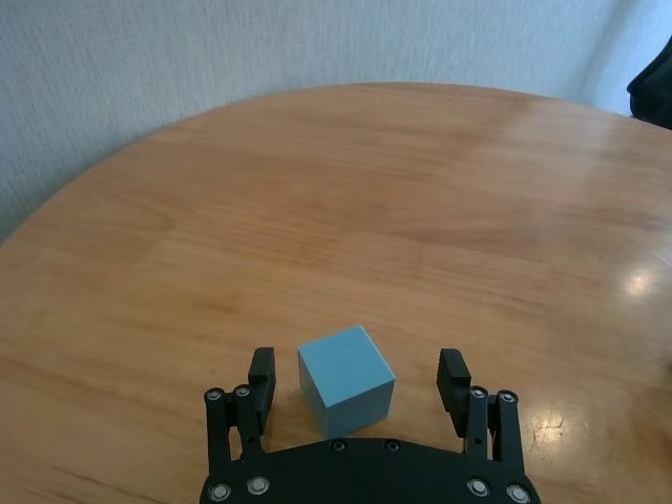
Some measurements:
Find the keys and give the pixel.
I'd need a view that shows the keys, and this one doesn't.
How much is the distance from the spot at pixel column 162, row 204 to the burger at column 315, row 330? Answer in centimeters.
I don't see the burger anywhere in the frame.
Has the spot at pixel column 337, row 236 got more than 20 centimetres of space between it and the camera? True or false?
True
